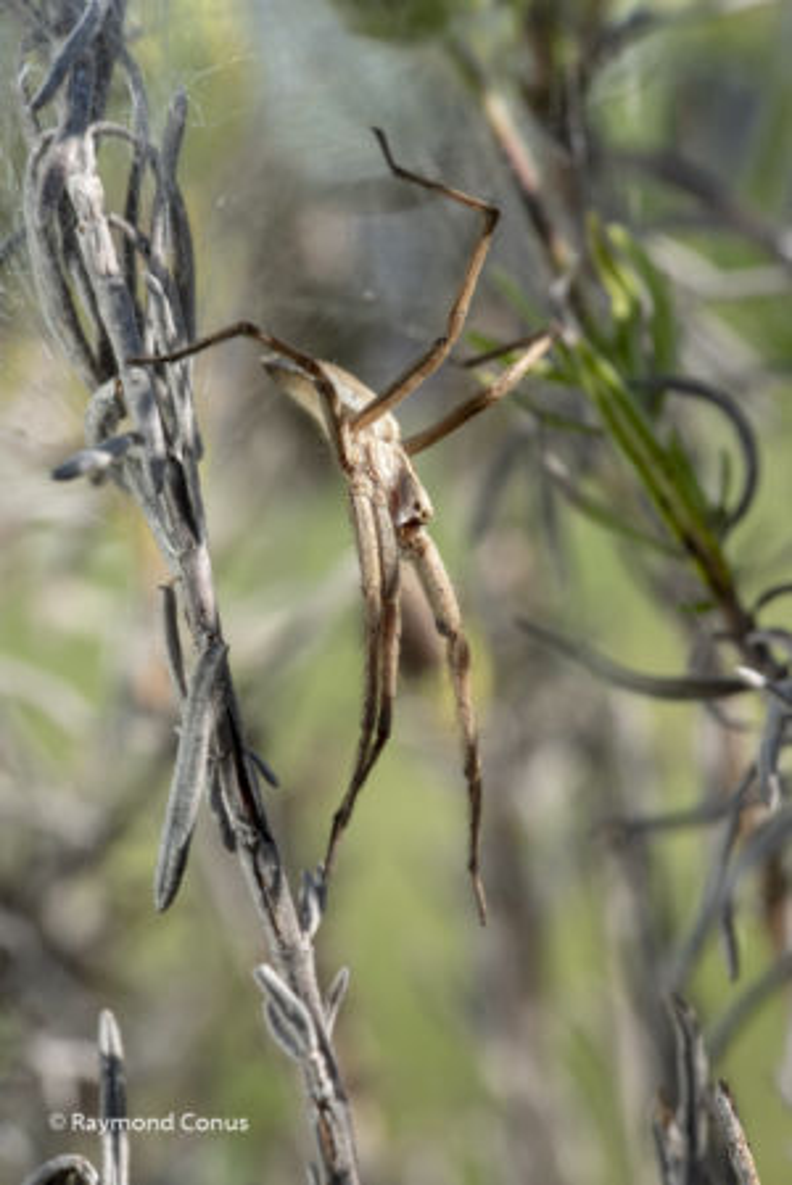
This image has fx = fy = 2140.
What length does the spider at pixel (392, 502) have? Judging from the image, the spider at pixel (392, 502) is about 43 mm long.
